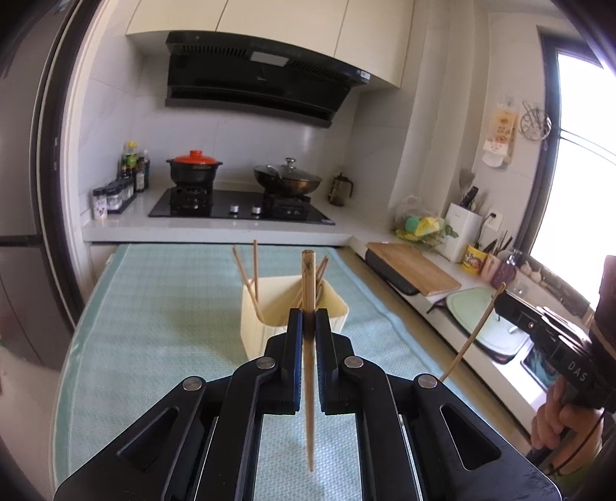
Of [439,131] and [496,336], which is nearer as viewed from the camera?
[496,336]

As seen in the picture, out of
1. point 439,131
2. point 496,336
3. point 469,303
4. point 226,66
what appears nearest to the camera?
point 496,336

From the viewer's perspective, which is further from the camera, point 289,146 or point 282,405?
point 289,146

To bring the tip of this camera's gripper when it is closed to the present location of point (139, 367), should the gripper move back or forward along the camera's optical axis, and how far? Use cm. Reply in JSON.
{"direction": "forward", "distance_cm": 17.0}

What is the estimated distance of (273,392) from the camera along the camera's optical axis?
0.226 feet

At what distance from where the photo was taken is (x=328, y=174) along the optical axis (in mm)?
1383

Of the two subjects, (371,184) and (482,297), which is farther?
(371,184)

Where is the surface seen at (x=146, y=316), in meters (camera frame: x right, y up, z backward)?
(-0.336, -0.129, -0.406)

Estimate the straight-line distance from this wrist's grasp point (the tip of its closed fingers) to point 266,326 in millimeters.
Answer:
205

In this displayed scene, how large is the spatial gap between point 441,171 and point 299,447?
3.771ft

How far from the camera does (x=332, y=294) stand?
0.431m

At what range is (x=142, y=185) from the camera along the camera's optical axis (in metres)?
0.913

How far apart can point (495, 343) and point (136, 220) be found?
112.6cm

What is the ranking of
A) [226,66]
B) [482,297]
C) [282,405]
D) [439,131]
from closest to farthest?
[282,405] → [482,297] → [226,66] → [439,131]

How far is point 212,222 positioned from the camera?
30.14 inches

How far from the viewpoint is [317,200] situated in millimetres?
1365

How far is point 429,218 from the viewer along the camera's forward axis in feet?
2.936

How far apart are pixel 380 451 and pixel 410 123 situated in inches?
45.08

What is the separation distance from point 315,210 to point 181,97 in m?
0.871

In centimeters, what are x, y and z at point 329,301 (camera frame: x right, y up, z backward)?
(4.4, -8.6, -43.3)

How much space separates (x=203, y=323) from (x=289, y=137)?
1.096 metres

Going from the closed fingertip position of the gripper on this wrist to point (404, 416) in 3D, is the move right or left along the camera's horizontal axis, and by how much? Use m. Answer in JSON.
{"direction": "right", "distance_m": 0.035}

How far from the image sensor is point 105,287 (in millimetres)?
429

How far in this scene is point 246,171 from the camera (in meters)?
1.206

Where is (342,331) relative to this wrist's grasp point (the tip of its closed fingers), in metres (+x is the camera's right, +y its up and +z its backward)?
(0.082, -0.135, -0.379)

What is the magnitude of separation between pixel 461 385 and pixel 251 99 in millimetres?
1330

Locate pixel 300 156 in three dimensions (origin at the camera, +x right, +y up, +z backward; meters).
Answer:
(-0.034, 0.561, -1.272)
